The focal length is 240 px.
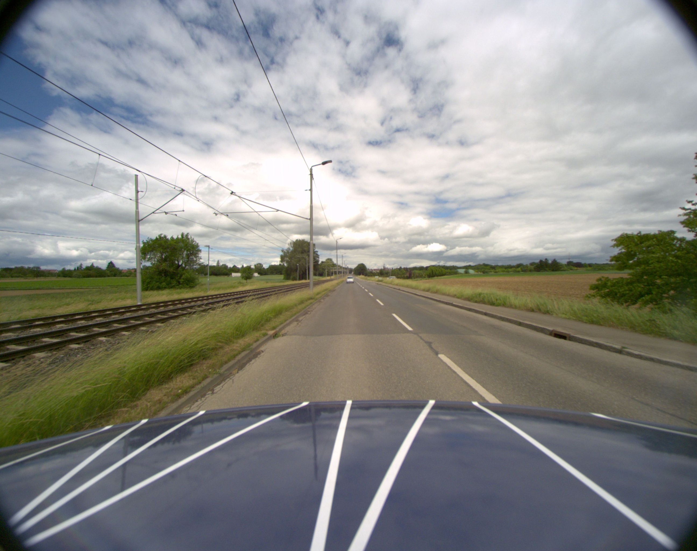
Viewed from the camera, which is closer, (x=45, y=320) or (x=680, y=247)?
(x=680, y=247)

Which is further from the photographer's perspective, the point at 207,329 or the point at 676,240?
the point at 676,240

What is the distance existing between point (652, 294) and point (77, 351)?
17606mm

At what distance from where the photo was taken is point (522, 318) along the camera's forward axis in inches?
346

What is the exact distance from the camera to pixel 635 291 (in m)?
8.78

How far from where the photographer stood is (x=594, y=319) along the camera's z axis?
748 centimetres

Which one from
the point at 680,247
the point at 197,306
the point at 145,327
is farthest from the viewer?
the point at 197,306

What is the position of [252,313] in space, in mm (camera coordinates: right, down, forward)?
(-2630, 953, 6588)

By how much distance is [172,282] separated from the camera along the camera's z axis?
3393cm

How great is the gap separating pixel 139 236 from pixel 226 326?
1598cm

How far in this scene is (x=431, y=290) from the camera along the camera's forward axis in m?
22.1

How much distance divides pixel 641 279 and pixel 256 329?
49.8ft

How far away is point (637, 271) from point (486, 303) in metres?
5.31

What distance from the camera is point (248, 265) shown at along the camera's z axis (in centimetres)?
5777

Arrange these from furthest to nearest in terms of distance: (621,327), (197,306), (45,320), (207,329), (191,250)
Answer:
(191,250) → (197,306) → (45,320) → (621,327) → (207,329)

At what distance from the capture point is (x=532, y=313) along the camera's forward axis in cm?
966

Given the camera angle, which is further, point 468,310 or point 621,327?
point 468,310

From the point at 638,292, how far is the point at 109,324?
19.5 meters

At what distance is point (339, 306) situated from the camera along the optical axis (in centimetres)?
1380

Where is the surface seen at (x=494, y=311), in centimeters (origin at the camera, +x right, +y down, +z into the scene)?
(642, 145, 1086)

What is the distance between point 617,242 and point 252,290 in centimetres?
2979

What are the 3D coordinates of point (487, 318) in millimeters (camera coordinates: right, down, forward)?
(5375, 1568, 9538)

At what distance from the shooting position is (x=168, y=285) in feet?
110
